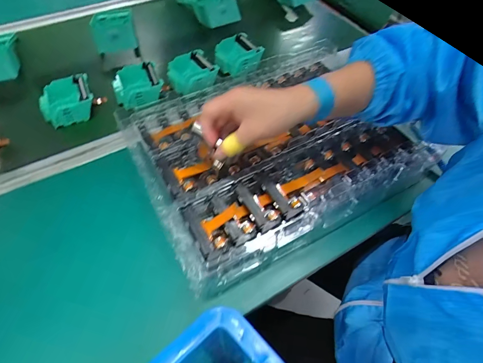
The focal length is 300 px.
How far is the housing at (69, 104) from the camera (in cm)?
51.3
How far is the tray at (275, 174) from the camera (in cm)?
44.1
